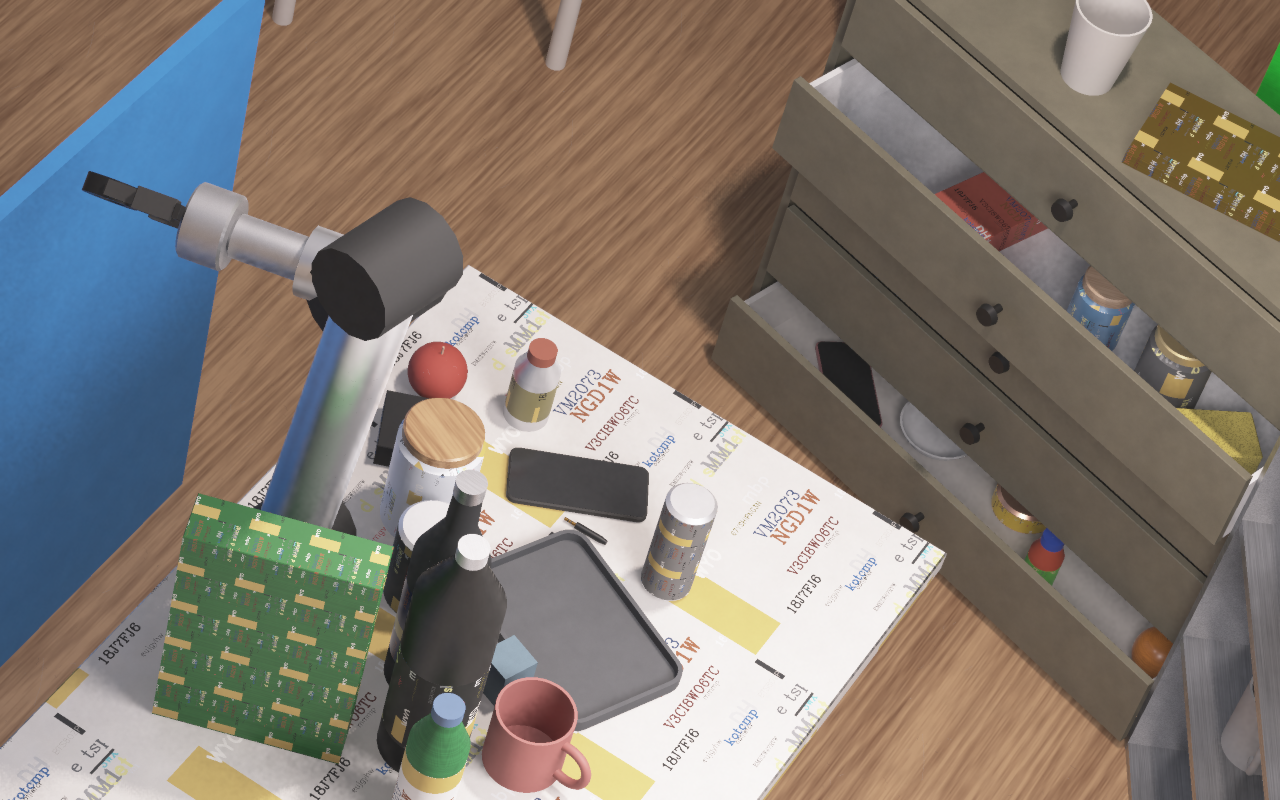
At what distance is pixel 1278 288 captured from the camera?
4.257m

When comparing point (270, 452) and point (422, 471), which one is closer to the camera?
point (422, 471)

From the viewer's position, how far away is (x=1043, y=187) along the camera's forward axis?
4.416 meters

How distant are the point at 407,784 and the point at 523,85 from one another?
1841 mm

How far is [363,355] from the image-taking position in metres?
3.374

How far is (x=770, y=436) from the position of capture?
4.894m

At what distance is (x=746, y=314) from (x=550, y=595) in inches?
42.51

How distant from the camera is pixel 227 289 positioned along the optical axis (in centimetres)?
487.2

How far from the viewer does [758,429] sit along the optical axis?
4.898 meters

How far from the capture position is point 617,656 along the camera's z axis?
3.799 metres

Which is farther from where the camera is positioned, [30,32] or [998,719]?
[30,32]

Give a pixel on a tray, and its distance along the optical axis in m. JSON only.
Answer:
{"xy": [583, 627], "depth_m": 3.814}

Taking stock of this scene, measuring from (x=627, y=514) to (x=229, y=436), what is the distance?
948mm

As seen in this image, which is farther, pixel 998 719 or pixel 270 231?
pixel 998 719

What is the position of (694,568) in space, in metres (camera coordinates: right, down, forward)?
(0.055, 0.169, 3.829)

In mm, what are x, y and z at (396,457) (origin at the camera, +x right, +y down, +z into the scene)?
(-241, 57, 3772)

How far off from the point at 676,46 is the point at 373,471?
157.5 centimetres

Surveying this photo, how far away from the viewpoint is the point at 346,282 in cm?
329.4
